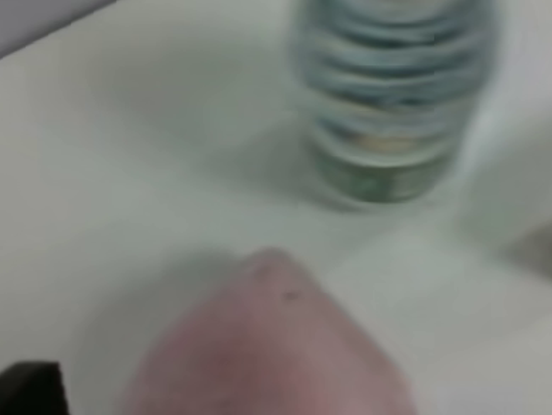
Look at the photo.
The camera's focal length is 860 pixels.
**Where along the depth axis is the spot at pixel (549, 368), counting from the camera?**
30.2cm

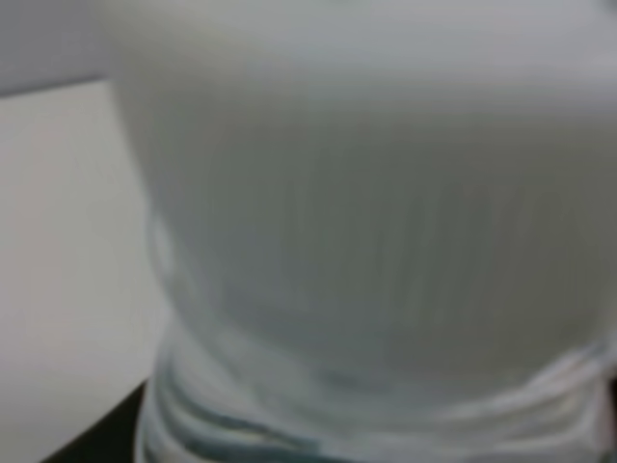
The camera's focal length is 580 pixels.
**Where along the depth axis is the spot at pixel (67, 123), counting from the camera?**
28.0cm

